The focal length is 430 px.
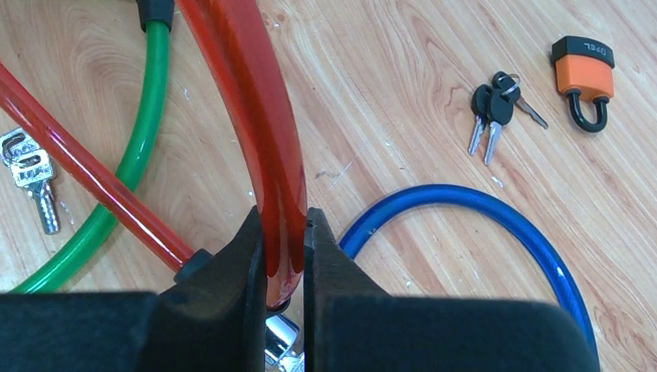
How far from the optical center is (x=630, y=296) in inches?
11.67

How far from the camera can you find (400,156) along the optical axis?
0.273m

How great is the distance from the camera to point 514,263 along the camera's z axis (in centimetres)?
27.5

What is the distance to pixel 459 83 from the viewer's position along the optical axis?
0.308 metres

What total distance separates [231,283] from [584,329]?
255 mm

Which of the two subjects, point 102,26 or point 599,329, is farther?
point 599,329

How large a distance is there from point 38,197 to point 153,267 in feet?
0.206

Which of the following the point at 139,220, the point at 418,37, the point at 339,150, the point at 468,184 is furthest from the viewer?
the point at 418,37

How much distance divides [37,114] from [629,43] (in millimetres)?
456

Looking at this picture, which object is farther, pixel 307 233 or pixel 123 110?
pixel 123 110

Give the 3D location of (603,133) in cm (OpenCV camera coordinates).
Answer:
(21.2, -4.1, 34.0)

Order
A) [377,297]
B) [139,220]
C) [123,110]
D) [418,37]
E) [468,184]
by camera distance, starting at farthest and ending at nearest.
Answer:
[418,37] > [468,184] > [123,110] > [139,220] > [377,297]

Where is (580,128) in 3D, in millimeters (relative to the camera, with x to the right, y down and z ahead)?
(191, -44, 333)

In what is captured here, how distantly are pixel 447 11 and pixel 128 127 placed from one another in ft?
0.809

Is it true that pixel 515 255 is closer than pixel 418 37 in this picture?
Yes

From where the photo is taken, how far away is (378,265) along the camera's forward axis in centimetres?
24.6

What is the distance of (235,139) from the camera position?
0.792 feet

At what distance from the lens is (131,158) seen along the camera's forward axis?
0.209 m

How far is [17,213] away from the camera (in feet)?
0.642

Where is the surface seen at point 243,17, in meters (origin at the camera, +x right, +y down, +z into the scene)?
(-0.015, -0.029, 0.073)

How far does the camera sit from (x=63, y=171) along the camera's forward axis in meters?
0.207

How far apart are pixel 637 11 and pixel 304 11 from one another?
1.092 ft
